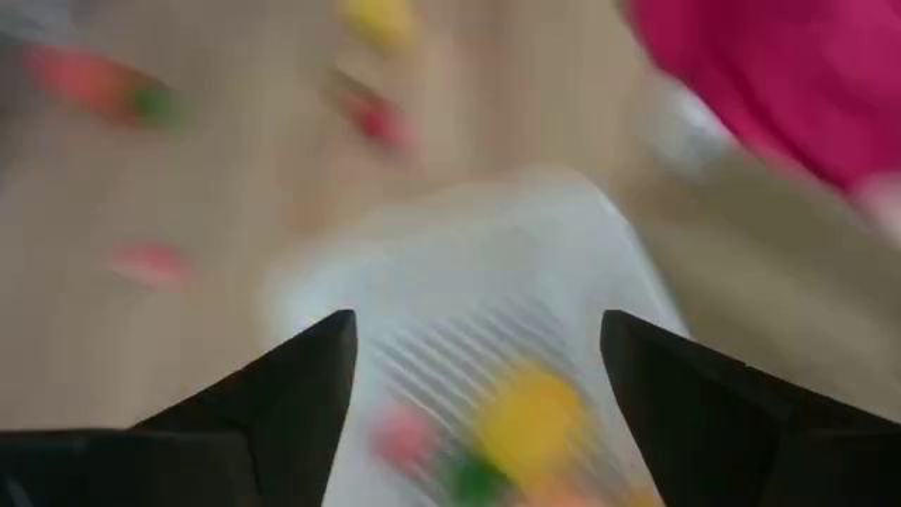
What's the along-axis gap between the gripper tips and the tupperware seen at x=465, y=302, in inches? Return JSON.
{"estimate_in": 5.6}
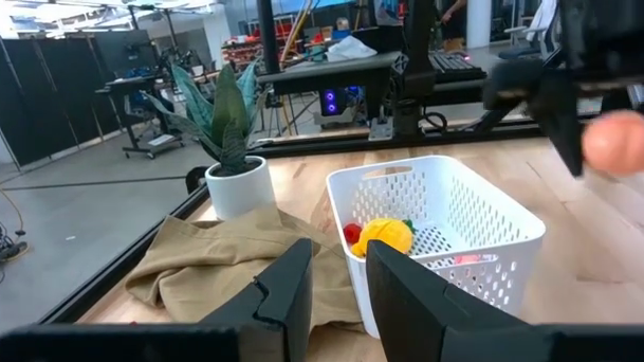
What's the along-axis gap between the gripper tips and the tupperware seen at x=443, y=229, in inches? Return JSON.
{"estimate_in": 10.9}
